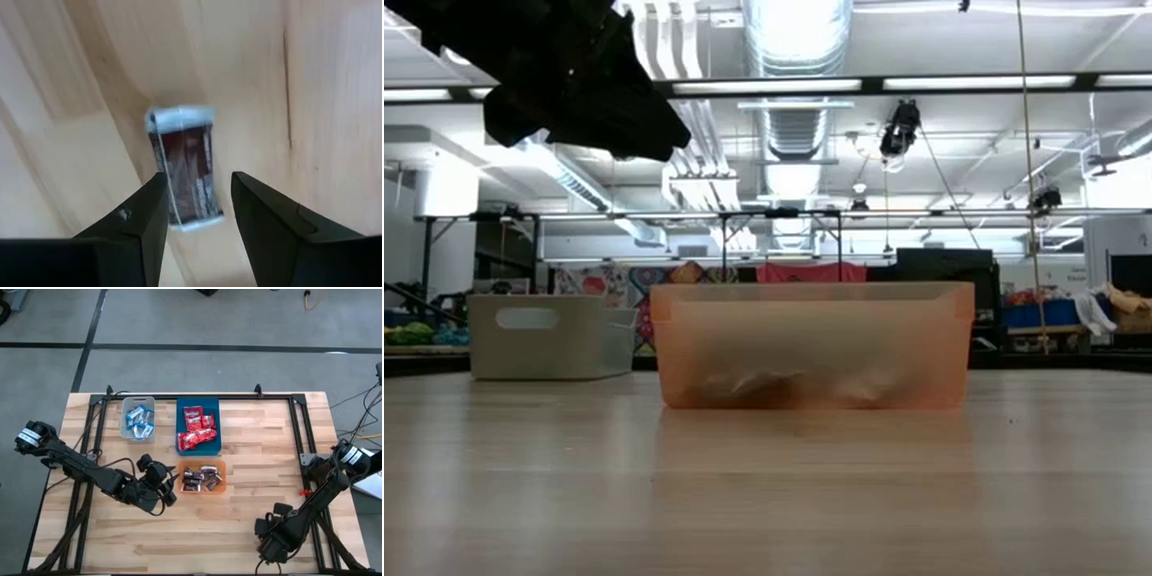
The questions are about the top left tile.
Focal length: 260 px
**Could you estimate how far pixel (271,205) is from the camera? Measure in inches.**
About 3.0 in

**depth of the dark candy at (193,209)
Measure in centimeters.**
About 13.8 cm

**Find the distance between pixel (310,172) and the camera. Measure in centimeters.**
About 14.6 cm

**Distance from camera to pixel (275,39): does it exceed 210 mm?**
No

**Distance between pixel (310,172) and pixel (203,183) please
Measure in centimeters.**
About 6.2 cm

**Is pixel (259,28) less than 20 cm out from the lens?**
Yes

